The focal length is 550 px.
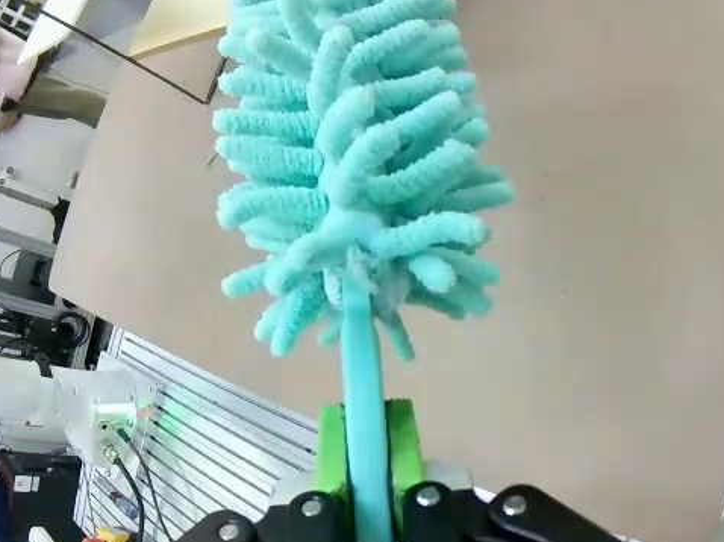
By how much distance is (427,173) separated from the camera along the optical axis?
5.23 inches

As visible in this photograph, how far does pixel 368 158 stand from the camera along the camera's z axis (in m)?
0.13

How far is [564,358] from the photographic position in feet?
1.56

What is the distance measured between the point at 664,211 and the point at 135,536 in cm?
89.7

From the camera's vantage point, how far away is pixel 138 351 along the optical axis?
0.99 m

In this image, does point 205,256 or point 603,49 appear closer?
point 603,49

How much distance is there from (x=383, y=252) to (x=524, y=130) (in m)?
0.47

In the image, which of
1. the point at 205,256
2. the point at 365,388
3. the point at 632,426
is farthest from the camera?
the point at 205,256

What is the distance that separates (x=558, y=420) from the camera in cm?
46.4

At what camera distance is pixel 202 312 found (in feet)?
2.86

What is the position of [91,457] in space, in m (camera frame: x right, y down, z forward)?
(-0.456, 0.317, 0.822)

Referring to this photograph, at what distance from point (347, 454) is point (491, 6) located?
2.100 ft

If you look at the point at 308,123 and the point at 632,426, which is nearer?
the point at 308,123

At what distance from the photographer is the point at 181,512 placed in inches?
31.11

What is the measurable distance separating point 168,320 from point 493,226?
62.1 cm

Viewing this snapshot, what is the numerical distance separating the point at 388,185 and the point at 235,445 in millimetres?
703

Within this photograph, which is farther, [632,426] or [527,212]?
[527,212]

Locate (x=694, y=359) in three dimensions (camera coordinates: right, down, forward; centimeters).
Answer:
(27.4, 7.2, 39.5)

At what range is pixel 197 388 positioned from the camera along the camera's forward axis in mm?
847

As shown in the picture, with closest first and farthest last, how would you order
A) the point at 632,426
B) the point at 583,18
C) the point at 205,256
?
1. the point at 632,426
2. the point at 583,18
3. the point at 205,256

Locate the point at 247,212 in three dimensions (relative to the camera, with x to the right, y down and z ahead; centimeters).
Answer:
(-2.9, -1.5, 14.0)

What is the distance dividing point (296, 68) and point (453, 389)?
0.45m

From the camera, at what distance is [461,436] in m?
0.52
